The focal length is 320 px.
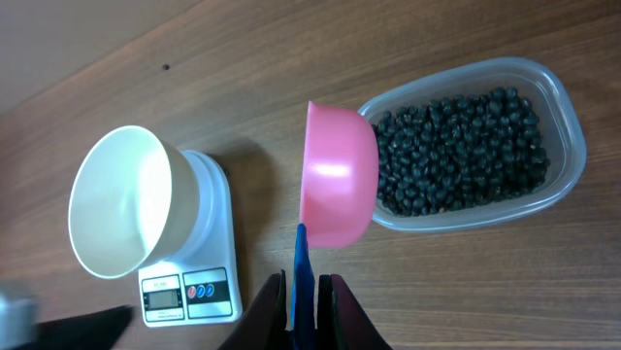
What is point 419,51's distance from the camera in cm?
33.8

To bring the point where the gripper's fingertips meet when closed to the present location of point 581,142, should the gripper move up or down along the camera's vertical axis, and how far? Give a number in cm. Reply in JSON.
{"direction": "up", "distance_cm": 5.6}

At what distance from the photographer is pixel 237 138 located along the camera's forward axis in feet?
1.379

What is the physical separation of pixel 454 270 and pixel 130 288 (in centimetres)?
43.2

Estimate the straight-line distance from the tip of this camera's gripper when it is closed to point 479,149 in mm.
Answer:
213

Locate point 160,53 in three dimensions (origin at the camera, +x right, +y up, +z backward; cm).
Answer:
(-24.4, 20.0, -52.0)

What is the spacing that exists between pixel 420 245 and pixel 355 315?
0.259 metres

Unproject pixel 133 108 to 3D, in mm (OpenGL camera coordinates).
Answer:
(-291, 110, -524)

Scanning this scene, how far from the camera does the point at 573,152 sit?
209mm

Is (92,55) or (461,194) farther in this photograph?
(92,55)

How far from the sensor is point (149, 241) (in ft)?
1.311

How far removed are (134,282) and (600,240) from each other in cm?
53.5

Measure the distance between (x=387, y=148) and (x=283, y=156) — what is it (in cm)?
14.7

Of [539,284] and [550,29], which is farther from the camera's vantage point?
[550,29]

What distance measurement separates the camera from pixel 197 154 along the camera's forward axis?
16.12 inches

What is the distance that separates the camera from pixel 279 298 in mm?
76

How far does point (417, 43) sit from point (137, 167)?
378 millimetres

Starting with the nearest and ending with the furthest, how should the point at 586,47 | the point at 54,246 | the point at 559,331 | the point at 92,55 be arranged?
1. the point at 559,331
2. the point at 586,47
3. the point at 54,246
4. the point at 92,55

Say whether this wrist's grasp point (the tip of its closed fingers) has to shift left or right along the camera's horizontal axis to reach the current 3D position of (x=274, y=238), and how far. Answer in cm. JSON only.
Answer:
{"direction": "left", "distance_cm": 3.9}

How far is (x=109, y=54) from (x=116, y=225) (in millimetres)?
361

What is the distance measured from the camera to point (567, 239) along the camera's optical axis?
0.846 feet

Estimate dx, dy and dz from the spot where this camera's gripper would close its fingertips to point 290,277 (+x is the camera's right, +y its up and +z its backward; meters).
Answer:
(-0.019, -0.081, -0.258)

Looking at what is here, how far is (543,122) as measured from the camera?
0.235 meters

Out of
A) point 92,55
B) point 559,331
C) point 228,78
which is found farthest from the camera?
point 92,55

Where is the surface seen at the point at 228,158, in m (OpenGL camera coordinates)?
(-0.105, 0.020, -0.420)

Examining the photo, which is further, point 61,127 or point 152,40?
point 61,127

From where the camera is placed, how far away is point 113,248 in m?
0.382
